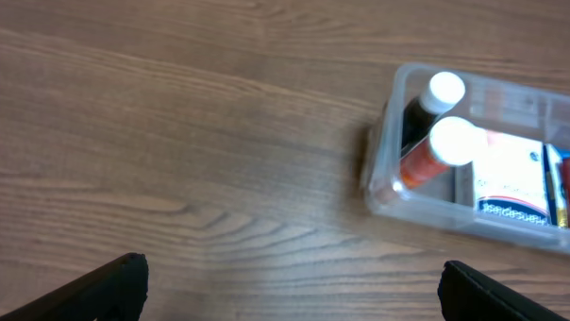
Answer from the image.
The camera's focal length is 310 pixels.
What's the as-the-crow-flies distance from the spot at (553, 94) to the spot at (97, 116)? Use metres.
about 0.457 m
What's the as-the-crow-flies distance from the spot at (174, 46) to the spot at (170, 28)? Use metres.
about 0.028 m
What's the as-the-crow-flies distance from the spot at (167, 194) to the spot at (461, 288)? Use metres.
about 0.287 m
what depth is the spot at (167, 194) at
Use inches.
about 12.4 in
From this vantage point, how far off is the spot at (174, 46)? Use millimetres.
about 378 mm
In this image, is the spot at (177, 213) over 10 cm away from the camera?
yes
